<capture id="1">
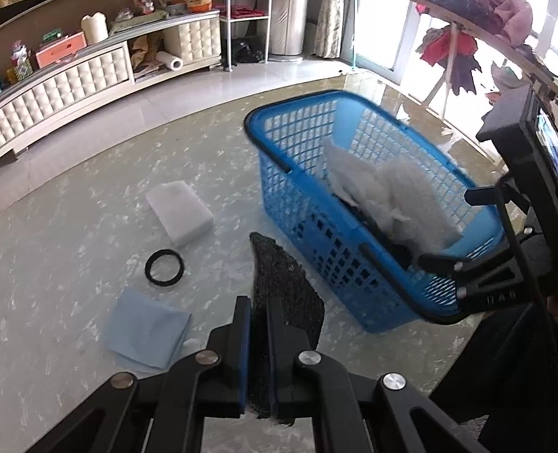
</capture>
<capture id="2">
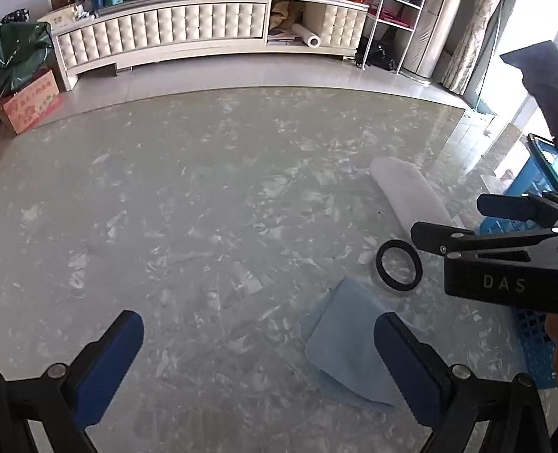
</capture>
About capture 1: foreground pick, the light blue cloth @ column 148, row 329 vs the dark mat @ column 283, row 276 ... The dark mat
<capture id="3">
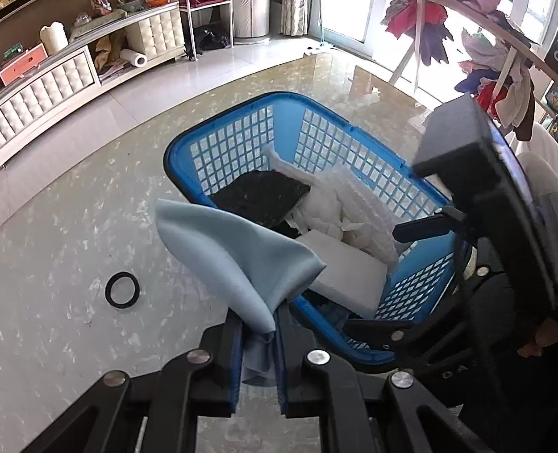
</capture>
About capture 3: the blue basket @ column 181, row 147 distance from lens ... 22.6 centimeters
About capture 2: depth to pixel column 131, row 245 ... 19.4 centimeters
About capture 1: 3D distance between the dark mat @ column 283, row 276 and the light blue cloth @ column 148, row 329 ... 19.2 centimeters
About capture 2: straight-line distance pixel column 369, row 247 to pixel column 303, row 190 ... 7.8 centimeters
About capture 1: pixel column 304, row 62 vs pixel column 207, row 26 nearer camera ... Pixel column 207, row 26
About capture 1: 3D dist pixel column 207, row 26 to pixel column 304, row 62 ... 78.1 centimeters
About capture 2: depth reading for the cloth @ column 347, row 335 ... 17.9 centimeters
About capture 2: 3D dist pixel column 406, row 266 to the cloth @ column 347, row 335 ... 8.6 centimeters
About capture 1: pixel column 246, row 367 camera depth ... 7.3 centimeters
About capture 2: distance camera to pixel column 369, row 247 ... 22.5 centimeters
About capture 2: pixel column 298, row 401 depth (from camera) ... 15.2 centimeters
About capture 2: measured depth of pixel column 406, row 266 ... 22.0 centimeters
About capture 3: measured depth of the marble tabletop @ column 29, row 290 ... 26.1 centimeters
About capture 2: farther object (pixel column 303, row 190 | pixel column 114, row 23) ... Pixel column 114, row 23
